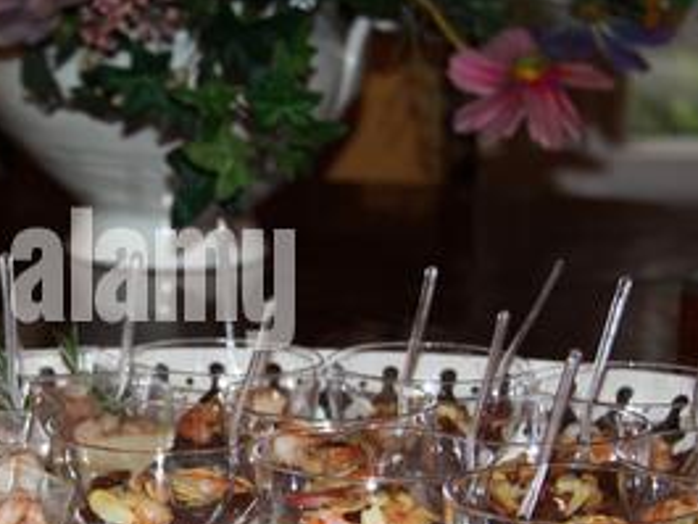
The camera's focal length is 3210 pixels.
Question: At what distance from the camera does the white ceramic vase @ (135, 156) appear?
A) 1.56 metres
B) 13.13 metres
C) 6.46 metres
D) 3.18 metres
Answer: A) 1.56 metres

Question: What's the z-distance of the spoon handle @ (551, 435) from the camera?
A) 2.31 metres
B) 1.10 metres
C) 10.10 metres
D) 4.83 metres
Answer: B) 1.10 metres

